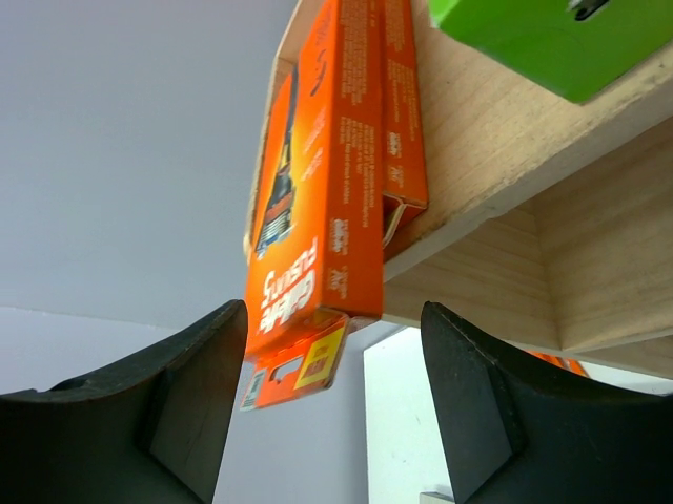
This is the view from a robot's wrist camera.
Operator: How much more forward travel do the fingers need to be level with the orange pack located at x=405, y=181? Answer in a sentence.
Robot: In the pointing direction, the distance still to close between the jaws and the orange pack located at x=405, y=181 is 5.4 centimeters.
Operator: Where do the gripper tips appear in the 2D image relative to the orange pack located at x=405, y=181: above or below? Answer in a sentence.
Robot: In the 2D image, the gripper tips are below the orange pack located at x=405, y=181.
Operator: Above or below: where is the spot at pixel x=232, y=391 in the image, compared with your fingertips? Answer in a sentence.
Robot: The spot at pixel x=232, y=391 appears below the fingertips in the image.
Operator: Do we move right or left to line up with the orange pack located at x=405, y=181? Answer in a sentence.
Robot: The orange pack located at x=405, y=181 is positioned to the gripper's right.
